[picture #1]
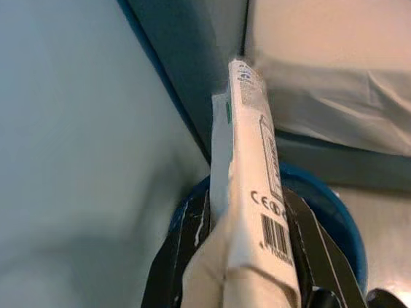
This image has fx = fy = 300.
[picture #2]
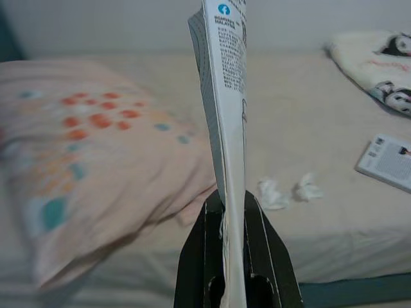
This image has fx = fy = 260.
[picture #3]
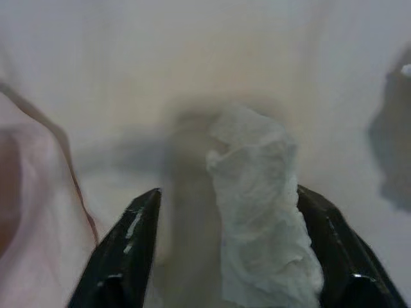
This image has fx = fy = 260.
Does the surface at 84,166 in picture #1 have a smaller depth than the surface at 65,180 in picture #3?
No
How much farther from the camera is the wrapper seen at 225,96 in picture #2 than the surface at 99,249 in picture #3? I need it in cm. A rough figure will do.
2cm
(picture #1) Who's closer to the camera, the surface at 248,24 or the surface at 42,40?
The surface at 42,40
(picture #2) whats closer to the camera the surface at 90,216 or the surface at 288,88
The surface at 90,216
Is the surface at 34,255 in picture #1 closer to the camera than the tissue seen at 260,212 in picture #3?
No
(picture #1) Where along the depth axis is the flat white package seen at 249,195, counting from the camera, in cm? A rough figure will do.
7cm
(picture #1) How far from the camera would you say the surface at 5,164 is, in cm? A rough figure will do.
21cm
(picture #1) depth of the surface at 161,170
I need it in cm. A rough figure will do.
45cm
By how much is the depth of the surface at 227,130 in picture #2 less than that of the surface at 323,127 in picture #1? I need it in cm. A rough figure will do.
37cm
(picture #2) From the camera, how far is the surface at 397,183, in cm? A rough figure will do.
56cm
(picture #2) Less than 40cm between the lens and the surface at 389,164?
No
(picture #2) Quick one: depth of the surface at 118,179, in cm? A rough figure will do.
41cm
